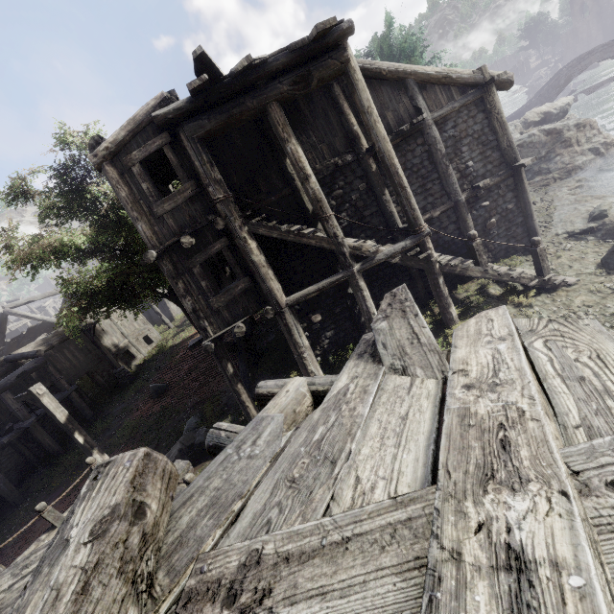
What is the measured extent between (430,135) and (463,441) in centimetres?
1149

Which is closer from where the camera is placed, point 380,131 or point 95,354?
point 380,131

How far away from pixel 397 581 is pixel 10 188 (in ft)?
58.5

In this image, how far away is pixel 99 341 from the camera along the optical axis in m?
20.3

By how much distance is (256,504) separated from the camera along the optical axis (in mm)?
1693

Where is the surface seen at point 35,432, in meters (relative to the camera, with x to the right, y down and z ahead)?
(-13.52, 6.24, 15.31)

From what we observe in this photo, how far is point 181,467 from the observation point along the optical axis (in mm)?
7043

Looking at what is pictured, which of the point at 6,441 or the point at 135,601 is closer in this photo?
the point at 135,601

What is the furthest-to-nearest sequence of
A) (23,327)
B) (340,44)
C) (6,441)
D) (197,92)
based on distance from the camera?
(23,327) > (6,441) > (340,44) > (197,92)

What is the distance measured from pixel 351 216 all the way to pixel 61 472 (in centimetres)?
1714

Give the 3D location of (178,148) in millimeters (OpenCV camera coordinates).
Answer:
(-3251, -4030, 7793)

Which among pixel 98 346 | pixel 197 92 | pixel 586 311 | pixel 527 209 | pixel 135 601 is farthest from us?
pixel 98 346

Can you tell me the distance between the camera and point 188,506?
181cm

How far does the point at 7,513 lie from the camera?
44.3ft

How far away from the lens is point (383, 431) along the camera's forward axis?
1927mm

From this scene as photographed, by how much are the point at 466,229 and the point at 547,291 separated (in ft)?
10.8

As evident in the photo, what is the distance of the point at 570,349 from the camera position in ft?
6.57

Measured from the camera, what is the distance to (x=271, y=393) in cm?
331

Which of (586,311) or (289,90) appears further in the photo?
(586,311)

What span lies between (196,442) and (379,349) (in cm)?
948

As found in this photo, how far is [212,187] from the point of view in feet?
25.8

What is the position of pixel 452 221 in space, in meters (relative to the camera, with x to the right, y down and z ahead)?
(5.33, -3.15, 11.27)

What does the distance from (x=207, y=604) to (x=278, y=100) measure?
9.06m
